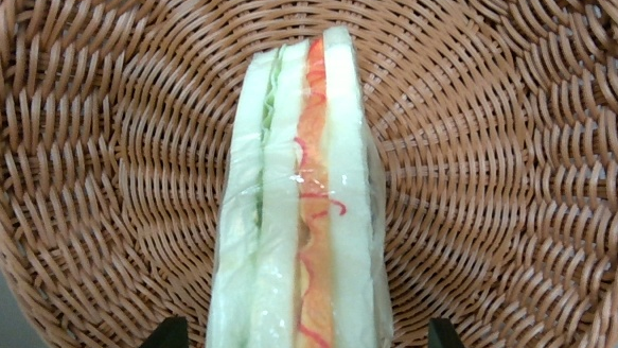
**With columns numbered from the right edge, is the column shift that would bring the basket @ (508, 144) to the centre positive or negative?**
positive

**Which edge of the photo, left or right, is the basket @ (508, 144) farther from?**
left

